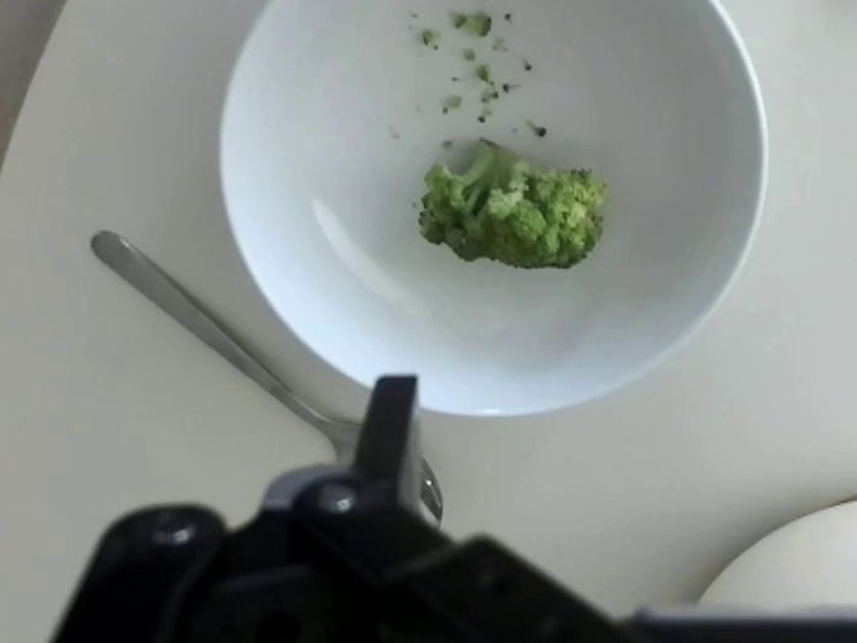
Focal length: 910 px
(1) check: width of the broccoli floret at (x=514, y=210) < 2.1 inches?
Solution: yes
(2) How long is it, the broccoli floret at (x=514, y=210)? Round it. Reply in plain English.
Solution: From one end to the other, the broccoli floret at (x=514, y=210) is roughly 3 inches.
(3) Find the distance between the broccoli floret at (x=514, y=210) and the camera. Round it. Reply in plain English.
Solution: The picture puts the broccoli floret at (x=514, y=210) at a depth of 13 inches.
(4) What's the distance from my viewpoint to the white bowl? Round it. Reply in plain English.
Solution: From the viewpoint of this photo, the white bowl is 14 inches away.
